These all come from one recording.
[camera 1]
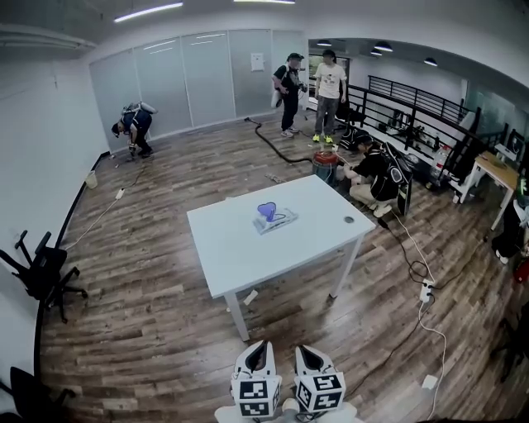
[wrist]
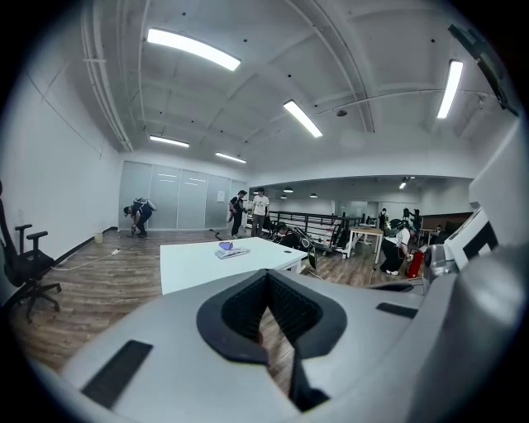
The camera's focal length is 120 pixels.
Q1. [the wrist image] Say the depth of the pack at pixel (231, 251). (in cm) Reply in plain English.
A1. Looks like 72 centimeters.

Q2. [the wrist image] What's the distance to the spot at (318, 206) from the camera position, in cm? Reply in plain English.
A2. 517 centimeters.

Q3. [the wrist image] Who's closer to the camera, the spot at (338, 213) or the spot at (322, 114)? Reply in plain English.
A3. the spot at (322, 114)

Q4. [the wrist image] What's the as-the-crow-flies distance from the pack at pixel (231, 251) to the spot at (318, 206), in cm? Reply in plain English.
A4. Roughly 514 centimeters in a straight line.

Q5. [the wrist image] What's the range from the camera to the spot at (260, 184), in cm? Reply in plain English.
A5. Roughly 537 centimeters.

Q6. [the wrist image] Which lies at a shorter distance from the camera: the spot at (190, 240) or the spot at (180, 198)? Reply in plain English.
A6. The spot at (190, 240), I think.

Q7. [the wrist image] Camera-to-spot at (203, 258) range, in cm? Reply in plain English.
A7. It's about 63 centimeters away.

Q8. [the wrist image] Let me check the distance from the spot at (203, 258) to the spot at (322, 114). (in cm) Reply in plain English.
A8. Looks like 372 centimeters.

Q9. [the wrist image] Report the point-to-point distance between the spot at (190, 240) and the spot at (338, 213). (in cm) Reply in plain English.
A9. roughly 566 centimeters

